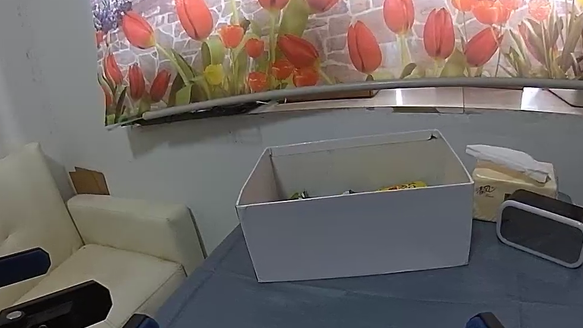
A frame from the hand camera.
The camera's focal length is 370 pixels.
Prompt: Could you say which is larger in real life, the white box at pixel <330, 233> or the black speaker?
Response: the white box

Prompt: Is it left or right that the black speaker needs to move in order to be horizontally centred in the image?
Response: left

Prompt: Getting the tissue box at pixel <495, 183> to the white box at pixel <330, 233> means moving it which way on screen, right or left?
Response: left

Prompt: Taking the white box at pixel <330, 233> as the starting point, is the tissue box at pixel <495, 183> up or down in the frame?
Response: up

